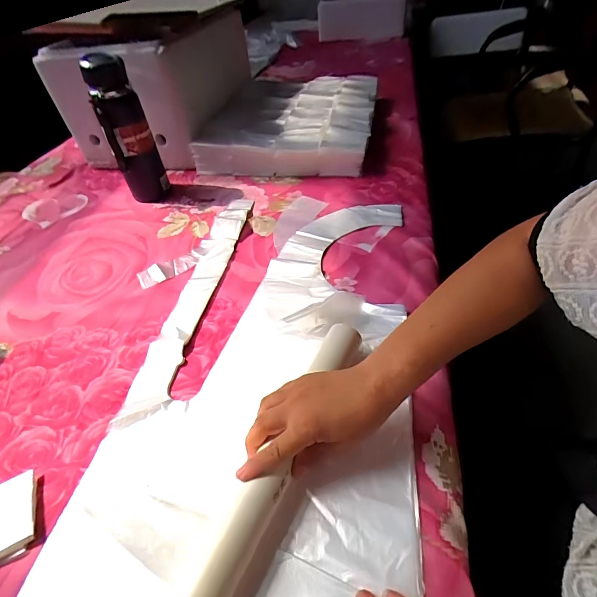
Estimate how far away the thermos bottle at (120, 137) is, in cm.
66.2
